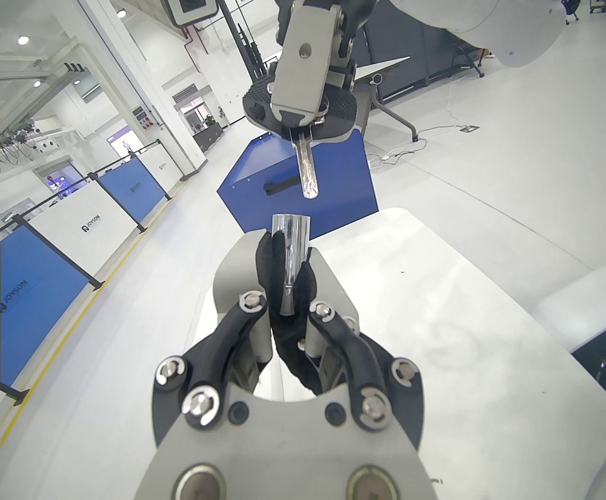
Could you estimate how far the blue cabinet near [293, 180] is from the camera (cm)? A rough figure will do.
59
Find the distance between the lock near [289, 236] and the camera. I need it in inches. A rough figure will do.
5
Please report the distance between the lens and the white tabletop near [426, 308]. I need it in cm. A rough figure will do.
36
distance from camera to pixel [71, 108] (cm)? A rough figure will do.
468
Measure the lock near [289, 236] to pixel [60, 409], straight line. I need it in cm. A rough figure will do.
239
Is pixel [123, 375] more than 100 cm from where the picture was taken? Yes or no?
yes
